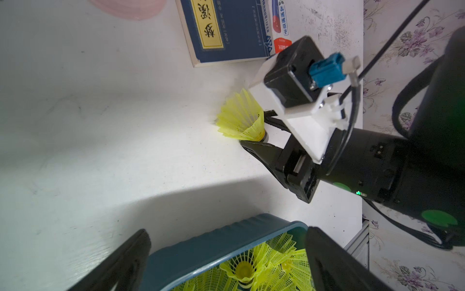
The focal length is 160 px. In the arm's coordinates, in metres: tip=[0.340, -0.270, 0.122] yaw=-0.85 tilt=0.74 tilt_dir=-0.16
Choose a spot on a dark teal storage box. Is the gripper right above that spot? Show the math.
Dark teal storage box: pixel (213, 244)
Going straight down, the gripper lands at: (175, 189)
Error right in the picture ≈ 0.030 m
Error up in the picture ≈ -0.052 m
Picture right, in the arm's axes = (cos(yaw), sin(yaw)) = (cos(-0.85), sin(-0.85)) = (0.660, -0.751)
Picture up, in the arm's axes = (-sin(yaw), cos(yaw)) = (0.751, 0.660)
Move = error right * picture right + error up * picture up = 0.030 * (0.660, -0.751) + (-0.052) * (0.751, 0.660) = (-0.019, -0.057) m
Target = tip + move = (0.340, -0.270) + (-0.019, -0.057) = (0.321, -0.327) m
Length of the move = sqrt((-0.019)^2 + (-0.057)^2) = 0.060 m
Lined up (within 0.02 m)? 0.060 >= 0.02, so no
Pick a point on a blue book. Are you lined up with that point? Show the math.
Blue book: pixel (226, 30)
Going straight down, the gripper lands at: (175, 189)
Error right in the picture ≈ 0.060 m
Error up in the picture ≈ 0.179 m
Picture right, in the arm's axes = (cos(yaw), sin(yaw)) = (cos(-0.85), sin(-0.85)) = (0.660, -0.751)
Picture up, in the arm's axes = (-sin(yaw), cos(yaw)) = (0.751, 0.660)
Move = error right * picture right + error up * picture up = 0.060 * (0.660, -0.751) + 0.179 * (0.751, 0.660) = (0.174, 0.073) m
Target = tip + move = (0.340, -0.270) + (0.174, 0.073) = (0.514, -0.197) m
Length of the move = sqrt(0.174^2 + 0.073^2) = 0.189 m
Lined up (within 0.02 m)? 0.189 >= 0.02, so no
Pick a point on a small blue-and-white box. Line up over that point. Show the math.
Small blue-and-white box: pixel (279, 25)
Going straight down, the gripper lands at: (175, 189)
Error right in the picture ≈ 0.152 m
Error up in the picture ≈ 0.215 m
Picture right, in the arm's axes = (cos(yaw), sin(yaw)) = (cos(-0.85), sin(-0.85)) = (0.660, -0.751)
Picture up, in the arm's axes = (-sin(yaw), cos(yaw)) = (0.751, 0.660)
Move = error right * picture right + error up * picture up = 0.152 * (0.660, -0.751) + 0.215 * (0.751, 0.660) = (0.262, 0.028) m
Target = tip + move = (0.340, -0.270) + (0.262, 0.028) = (0.602, -0.242) m
Length of the move = sqrt(0.262^2 + 0.028^2) = 0.263 m
Lined up before moving (within 0.02 m)? 0.263 >= 0.02, so no
